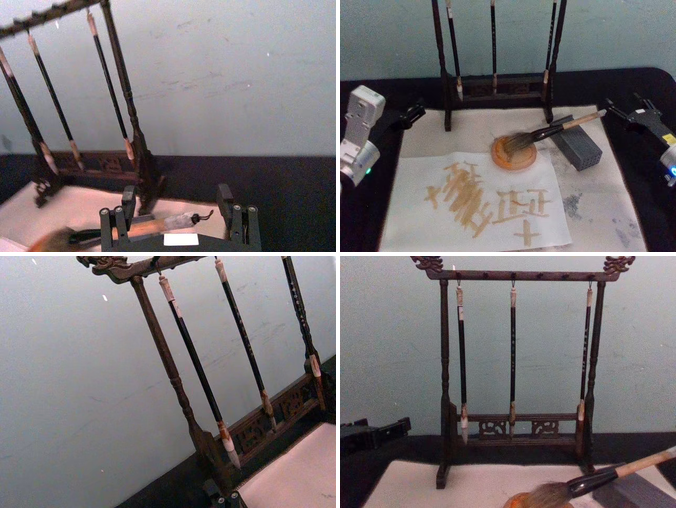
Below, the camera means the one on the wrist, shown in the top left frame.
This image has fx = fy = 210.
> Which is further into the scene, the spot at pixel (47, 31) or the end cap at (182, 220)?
The spot at pixel (47, 31) is further.
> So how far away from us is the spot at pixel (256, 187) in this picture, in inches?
About 14.1 in from the camera.
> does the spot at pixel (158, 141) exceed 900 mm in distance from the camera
Nope
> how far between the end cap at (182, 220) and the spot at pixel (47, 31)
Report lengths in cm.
54.5 cm or so.
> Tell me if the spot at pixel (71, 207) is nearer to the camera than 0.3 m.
Nope
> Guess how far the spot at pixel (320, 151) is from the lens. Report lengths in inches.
I'd say 15.7 in.
